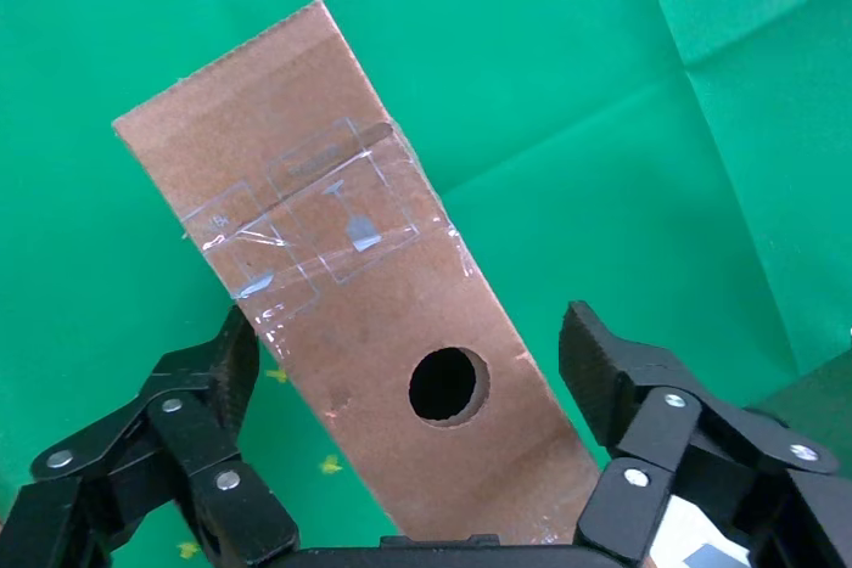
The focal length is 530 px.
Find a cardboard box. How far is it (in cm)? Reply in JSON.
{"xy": [268, 142], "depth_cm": 10.9}
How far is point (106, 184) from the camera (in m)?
0.326
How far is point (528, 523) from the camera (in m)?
0.133
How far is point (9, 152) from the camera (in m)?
0.314
